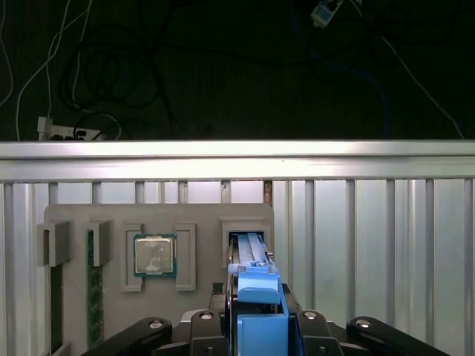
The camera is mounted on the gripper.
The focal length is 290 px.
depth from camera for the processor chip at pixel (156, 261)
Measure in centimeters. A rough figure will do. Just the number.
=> 25
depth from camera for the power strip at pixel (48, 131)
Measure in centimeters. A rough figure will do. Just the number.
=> 106
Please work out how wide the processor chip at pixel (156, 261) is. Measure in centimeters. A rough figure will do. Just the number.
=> 3
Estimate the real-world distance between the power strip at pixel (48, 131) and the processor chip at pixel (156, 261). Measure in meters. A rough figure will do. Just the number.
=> 1.05
